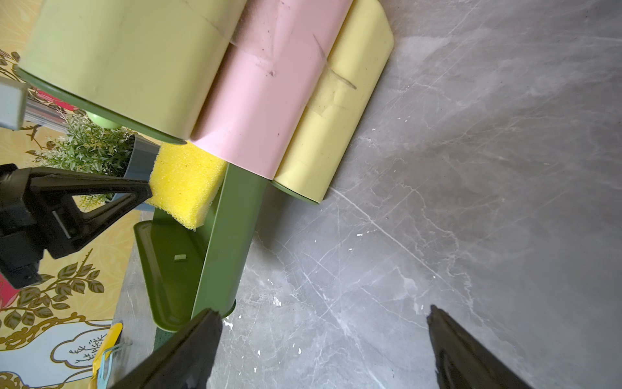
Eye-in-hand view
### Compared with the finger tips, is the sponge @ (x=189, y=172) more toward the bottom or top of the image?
top

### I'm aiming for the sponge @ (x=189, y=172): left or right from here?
left

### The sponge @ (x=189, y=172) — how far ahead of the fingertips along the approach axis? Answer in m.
0.14

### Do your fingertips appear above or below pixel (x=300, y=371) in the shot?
above

